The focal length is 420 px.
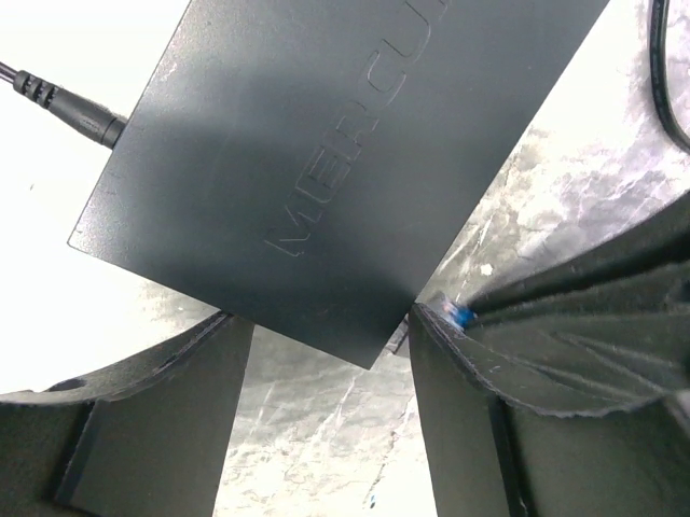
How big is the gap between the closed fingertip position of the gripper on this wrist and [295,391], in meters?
0.044

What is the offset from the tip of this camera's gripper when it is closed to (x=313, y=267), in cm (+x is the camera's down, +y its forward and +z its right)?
(-1.6, -2.2, -0.3)

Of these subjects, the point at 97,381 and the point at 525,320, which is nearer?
the point at 97,381

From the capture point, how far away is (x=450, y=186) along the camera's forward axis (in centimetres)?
13.2

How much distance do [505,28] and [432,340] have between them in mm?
92

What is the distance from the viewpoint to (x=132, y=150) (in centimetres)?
10.5

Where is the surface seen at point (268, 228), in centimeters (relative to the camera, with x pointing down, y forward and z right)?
(-0.9, 12.0, -2.1)

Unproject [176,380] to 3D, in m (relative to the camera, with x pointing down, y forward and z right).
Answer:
(0.025, 0.086, -0.034)

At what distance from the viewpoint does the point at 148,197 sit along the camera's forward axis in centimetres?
10.9

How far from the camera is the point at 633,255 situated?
13.4cm

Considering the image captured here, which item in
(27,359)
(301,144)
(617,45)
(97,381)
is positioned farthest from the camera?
(617,45)

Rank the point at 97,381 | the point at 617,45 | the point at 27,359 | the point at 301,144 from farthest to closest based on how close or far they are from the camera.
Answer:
1. the point at 617,45
2. the point at 27,359
3. the point at 301,144
4. the point at 97,381

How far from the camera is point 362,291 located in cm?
13.5

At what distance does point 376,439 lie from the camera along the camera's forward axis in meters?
0.193

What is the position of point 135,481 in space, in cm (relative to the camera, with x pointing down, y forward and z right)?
(3.8, 7.1, -3.5)

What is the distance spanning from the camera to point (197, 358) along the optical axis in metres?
0.098

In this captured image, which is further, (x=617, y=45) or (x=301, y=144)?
(x=617, y=45)

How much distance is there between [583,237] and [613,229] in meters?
0.017

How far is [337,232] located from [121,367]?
0.067 m

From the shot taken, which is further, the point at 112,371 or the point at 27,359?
the point at 27,359

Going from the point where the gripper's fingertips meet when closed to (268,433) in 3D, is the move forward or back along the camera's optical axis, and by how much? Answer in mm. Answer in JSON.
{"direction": "forward", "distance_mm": 25}

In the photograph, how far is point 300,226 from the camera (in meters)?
0.123

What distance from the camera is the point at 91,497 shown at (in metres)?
0.063

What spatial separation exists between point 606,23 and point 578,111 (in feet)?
0.106

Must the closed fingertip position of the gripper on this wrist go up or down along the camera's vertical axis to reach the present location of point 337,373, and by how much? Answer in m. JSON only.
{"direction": "down", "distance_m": 0.029}

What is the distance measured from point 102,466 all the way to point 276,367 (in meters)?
0.104

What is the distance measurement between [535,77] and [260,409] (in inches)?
6.07
